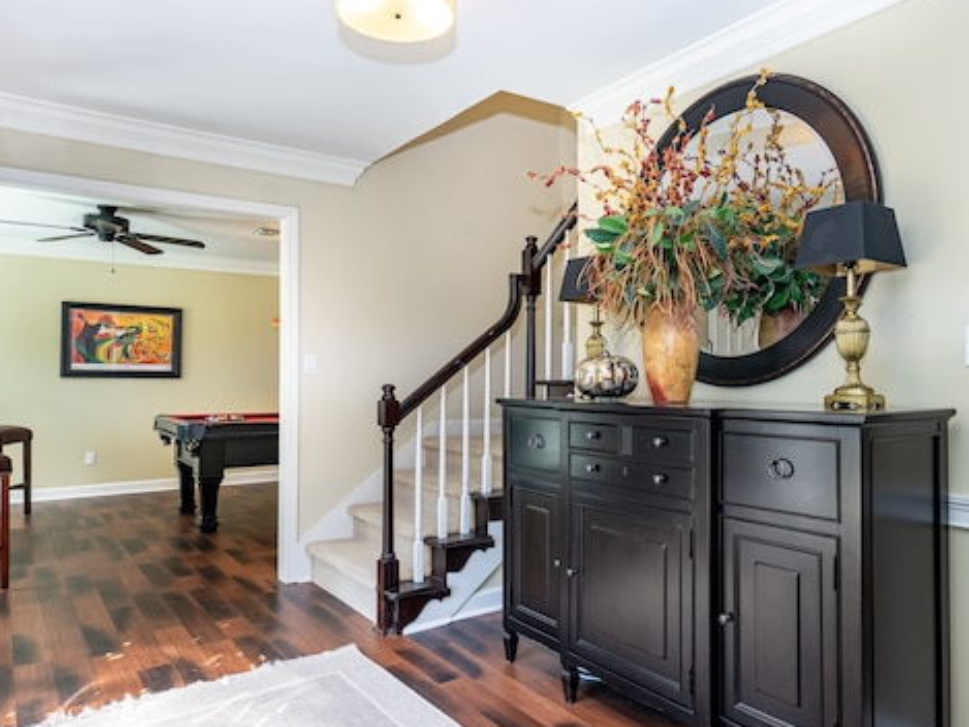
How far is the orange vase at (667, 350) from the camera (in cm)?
232.2
